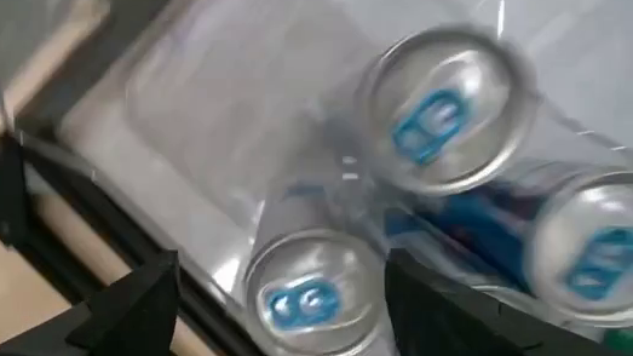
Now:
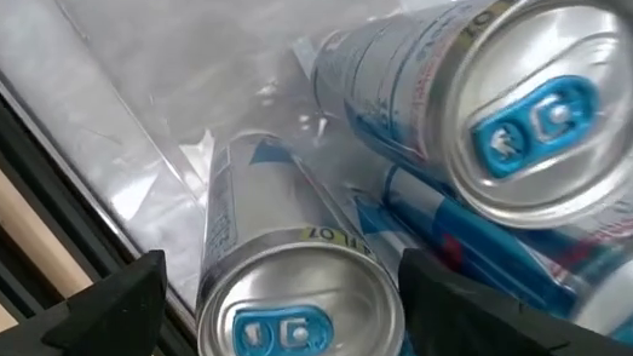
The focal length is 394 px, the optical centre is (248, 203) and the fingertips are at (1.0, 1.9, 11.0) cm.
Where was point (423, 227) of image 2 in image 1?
[437, 224]
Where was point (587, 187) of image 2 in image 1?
[495, 155]
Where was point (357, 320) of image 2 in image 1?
[358, 286]
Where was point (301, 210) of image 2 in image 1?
[310, 219]
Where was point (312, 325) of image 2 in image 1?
[324, 294]
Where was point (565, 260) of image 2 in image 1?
[522, 212]
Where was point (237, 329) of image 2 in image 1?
[271, 304]
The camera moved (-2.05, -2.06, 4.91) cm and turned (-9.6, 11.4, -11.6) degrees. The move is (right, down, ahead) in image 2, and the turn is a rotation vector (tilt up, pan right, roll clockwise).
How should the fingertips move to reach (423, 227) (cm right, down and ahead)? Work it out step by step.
In image 1: (437, 224)
Lens distortion: small
With the camera's turn undone = (437, 224) rotated by (9.6, -11.4, 11.6) degrees = (347, 186)
Parallax in x = 347 - 423 = -76 px
Pixels from centre = 347 - 248 = 99 px
Depth = (focal length * move right - pixels from centre * move ahead) / parallax = (394 * (-2.05) - 99 * 4.91) / (-76) = (-807.7 - 486.09) / (-76) = -1293.79 / (-76) = 17.0 cm
Right of the camera = (x - centre x) * depth / focal length = (423 - 248) * 17.0 / 394 = 7.6 cm
Down from the camera = (y - centre y) * depth / focal length = (227 - 203) * 17.0 / 394 = 1.0 cm
From the fingertips = (right, down, depth) - fingertips = (7.6, 1.0, 17.0) - (1.0, 1.9, 11.0) = (6.6, -0.9, 6.0) cm
Between the fingers? no
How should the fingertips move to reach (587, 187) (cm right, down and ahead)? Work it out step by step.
In image 1: (495, 155)
Lens distortion: small
With the camera's turn undone = (495, 155) rotated by (9.6, -11.4, 11.6) degrees = (412, 135)
Parallax in x = 412 - 587 = -175 px
Pixels from centre = 412 - 248 = 164 px
Depth = (focal length * move right - pixels from centre * move ahead) / parallax = (394 * (-2.05) - 164 * 4.91) / (-175) = (-807.7 - 805.24) / (-175) = -1612.94 / (-175) = 9.2 cm
Right of the camera = (x - centre x) * depth / focal length = (587 - 248) * 9.2 / 394 = 7.9 cm
Down from the camera = (y - centre y) * depth / focal length = (187 - 203) * 9.2 / 394 = -0.4 cm
From the fingertips = (right, down, depth) - fingertips = (7.9, -0.4, 9.2) - (1.0, 1.9, 11.0) = (6.9, -2.3, -1.8) cm
Between the fingers? no
